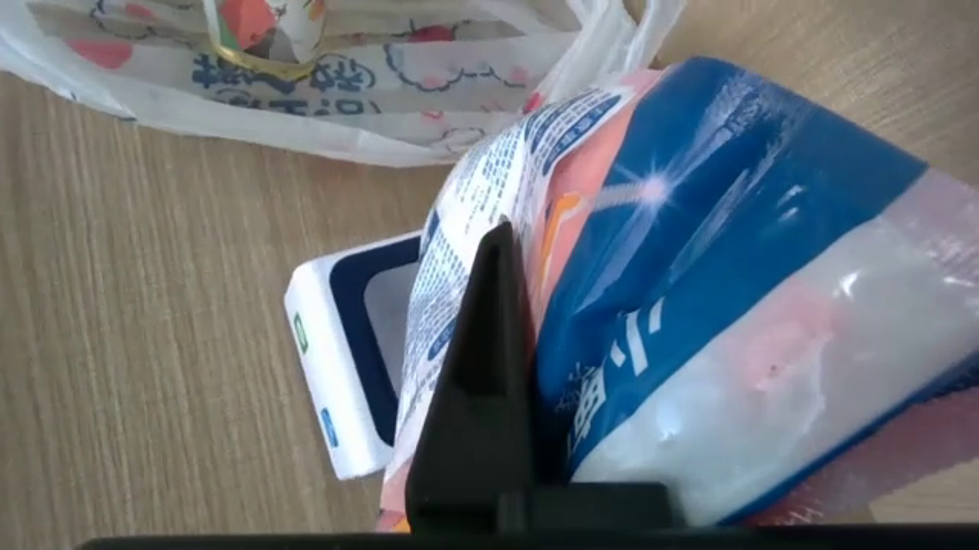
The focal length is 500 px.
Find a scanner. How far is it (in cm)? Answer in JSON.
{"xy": [344, 367], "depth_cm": 20.8}
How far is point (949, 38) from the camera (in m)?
0.281
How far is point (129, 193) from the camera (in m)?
0.253
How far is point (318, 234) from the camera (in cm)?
28.2
